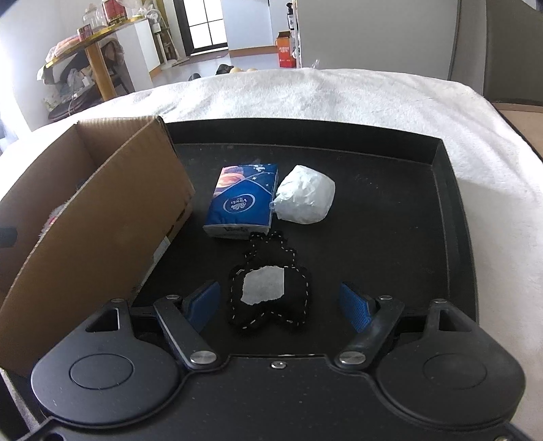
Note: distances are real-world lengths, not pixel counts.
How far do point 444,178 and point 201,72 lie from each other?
216.8 cm

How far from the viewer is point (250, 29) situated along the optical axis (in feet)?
5.756

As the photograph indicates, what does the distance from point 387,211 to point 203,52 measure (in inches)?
117.94

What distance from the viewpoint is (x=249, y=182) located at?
18.4cm

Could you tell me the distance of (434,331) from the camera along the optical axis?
6.2 centimetres

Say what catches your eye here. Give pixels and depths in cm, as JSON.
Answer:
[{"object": "white wad", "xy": [305, 198], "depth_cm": 16.0}, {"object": "black tray", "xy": [451, 217], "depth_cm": 15.1}, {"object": "cardboard box", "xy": [102, 217], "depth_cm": 11.4}, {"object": "blue tissue pack", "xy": [243, 204], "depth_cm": 17.1}, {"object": "white fluffy cover", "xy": [356, 98], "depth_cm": 31.9}]

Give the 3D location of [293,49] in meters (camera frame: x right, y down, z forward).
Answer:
(0.101, -1.203, 1.447)

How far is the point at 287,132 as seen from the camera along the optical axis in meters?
0.230

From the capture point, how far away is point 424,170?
201 millimetres

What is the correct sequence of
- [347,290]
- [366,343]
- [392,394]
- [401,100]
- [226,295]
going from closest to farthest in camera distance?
[392,394]
[366,343]
[347,290]
[226,295]
[401,100]

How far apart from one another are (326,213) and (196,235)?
0.312 feet

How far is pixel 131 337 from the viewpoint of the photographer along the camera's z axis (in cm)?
5.9

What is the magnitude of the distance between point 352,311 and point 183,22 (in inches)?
122.13

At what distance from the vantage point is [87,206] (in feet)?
0.340

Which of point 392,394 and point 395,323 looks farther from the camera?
point 395,323

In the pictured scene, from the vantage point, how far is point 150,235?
148mm

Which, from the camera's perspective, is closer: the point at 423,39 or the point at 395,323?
the point at 395,323

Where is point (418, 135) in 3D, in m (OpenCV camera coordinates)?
(0.124, -0.078, 0.191)
